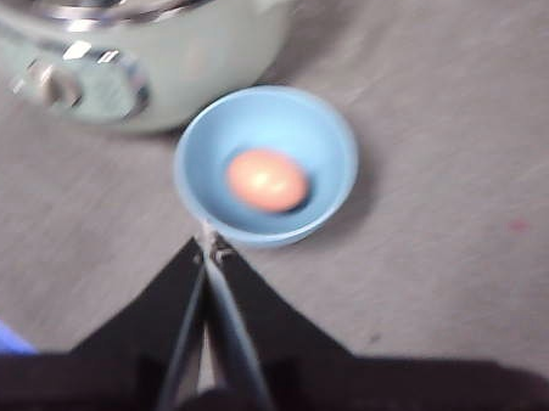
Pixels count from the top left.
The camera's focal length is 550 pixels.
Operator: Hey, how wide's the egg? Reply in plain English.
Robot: That'd be about 6.1 cm.
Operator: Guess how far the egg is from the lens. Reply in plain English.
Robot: Maybe 39.1 cm.
